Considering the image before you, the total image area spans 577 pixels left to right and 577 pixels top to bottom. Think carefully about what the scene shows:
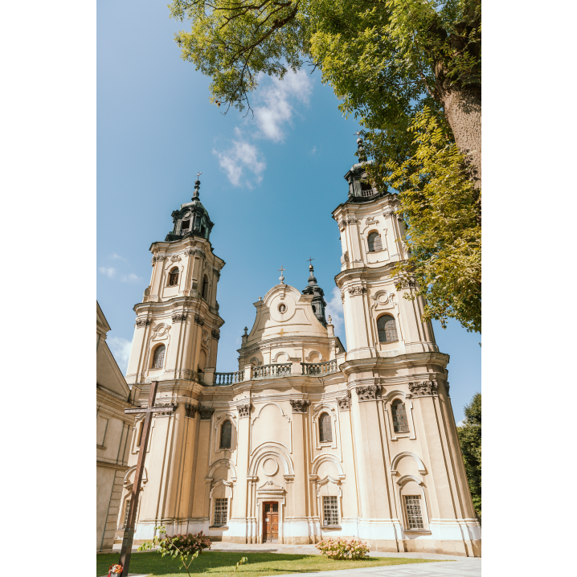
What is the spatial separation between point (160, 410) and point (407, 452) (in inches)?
534

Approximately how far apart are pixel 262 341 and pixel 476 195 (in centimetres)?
2135

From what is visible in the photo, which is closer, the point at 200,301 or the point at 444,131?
the point at 444,131

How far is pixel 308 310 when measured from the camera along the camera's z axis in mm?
27484

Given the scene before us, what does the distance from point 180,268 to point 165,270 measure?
1205 millimetres

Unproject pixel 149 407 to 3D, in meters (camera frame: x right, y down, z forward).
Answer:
(-3.57, 3.07, 9.40)

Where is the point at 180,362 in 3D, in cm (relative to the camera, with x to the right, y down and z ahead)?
(-689, 474, 2327)

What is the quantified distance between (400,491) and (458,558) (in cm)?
344

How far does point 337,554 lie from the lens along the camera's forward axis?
44.5ft

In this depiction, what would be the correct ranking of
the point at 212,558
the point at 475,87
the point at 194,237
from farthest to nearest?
the point at 194,237
the point at 212,558
the point at 475,87

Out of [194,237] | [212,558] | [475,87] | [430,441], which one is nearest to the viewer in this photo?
[475,87]

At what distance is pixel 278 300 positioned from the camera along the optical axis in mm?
28156

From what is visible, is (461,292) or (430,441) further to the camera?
(430,441)

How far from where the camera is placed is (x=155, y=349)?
80.7 feet

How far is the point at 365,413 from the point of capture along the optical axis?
18922mm

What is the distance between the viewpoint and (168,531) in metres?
19.0

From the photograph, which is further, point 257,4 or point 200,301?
point 200,301

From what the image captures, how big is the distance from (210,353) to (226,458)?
7385 millimetres

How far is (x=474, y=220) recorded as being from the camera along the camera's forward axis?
7.44m

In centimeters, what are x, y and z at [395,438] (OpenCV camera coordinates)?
(537, 750, 1827)

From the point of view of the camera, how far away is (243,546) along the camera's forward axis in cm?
1859

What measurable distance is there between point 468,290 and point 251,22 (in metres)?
9.44

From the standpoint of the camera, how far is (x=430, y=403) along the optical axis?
18.3 m
